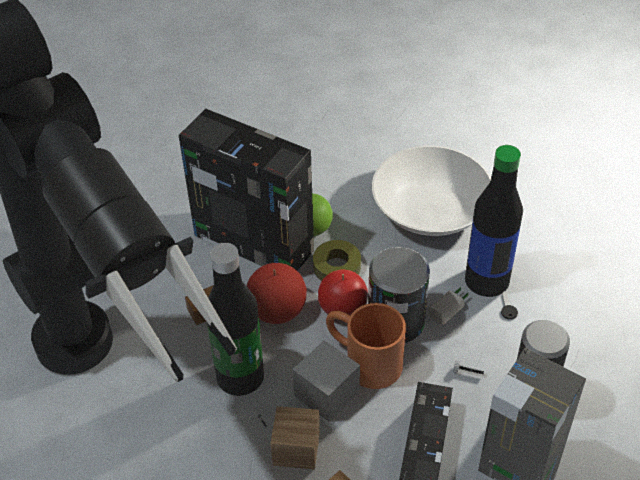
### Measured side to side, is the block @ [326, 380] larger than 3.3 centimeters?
yep

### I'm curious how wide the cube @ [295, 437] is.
It measures about 5 centimeters.

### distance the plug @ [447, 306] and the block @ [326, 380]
Around 21 centimeters, point to point.

